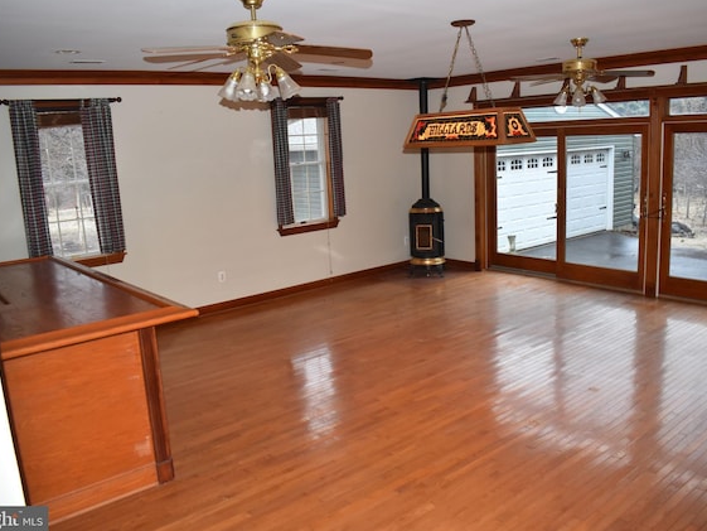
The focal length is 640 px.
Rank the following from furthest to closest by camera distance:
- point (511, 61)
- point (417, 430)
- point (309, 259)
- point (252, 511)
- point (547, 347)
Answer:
1. point (309, 259)
2. point (511, 61)
3. point (547, 347)
4. point (417, 430)
5. point (252, 511)

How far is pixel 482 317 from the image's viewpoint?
6304 mm

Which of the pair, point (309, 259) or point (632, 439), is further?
point (309, 259)

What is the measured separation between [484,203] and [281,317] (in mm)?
3232

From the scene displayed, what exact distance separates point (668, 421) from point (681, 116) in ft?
12.0

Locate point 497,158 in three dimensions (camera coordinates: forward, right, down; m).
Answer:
(8.08, 1.82, -1.36)

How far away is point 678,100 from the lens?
6.30 metres

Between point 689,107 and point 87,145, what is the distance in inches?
227

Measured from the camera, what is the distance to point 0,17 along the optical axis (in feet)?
11.4

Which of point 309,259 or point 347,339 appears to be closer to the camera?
point 347,339

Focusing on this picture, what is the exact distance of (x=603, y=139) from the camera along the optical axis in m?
6.99

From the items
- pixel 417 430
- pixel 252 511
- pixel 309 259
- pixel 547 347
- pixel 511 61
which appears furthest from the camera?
pixel 309 259

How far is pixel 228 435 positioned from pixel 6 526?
7.81ft

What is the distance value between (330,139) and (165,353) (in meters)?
3.31

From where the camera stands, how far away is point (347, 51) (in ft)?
9.69

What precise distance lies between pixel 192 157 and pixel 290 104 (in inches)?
52.7

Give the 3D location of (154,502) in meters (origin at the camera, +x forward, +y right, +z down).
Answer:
(3.29, -1.02, 1.21)

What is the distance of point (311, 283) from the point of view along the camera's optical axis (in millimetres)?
7760

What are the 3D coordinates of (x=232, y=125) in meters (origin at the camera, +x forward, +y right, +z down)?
(6.83, -1.29, -1.49)

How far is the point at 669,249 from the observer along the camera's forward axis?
260 inches

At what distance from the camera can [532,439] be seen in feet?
12.3

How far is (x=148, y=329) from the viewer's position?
3309 millimetres

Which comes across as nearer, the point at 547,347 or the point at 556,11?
the point at 556,11
